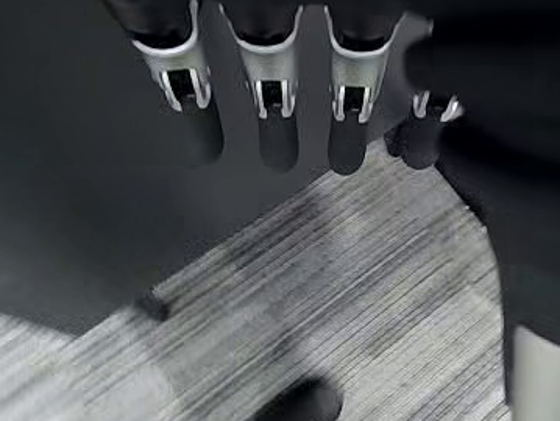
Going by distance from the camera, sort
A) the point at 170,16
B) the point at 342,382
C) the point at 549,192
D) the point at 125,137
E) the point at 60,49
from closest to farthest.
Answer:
the point at 549,192 < the point at 170,16 < the point at 60,49 < the point at 125,137 < the point at 342,382

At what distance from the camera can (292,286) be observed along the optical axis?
61.9cm

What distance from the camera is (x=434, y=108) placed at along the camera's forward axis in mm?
134

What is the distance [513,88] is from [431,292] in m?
0.600

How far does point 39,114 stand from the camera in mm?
153

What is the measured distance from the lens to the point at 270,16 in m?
0.127

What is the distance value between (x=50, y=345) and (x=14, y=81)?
0.518 m

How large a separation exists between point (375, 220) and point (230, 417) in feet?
1.016

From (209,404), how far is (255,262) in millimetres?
179

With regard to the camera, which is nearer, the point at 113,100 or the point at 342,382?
the point at 113,100

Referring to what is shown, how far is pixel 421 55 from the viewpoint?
0.074 metres

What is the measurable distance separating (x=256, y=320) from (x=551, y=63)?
572mm

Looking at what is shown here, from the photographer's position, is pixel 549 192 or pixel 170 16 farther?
pixel 170 16

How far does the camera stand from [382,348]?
1.946 ft

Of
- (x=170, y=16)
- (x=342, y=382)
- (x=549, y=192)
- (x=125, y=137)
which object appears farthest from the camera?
(x=342, y=382)

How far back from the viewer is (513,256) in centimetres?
7.2

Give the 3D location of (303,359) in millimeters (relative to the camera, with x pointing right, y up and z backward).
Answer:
(28, -183, -586)

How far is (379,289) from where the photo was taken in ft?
2.036

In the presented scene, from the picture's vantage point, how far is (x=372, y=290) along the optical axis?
0.620 metres

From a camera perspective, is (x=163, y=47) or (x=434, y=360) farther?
(x=434, y=360)

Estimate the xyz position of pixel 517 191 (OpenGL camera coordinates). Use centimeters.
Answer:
(3.3, 0.3, -6.5)

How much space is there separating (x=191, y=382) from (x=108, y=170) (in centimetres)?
44.6

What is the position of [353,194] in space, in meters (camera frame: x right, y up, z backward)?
(0.101, 0.022, -0.667)
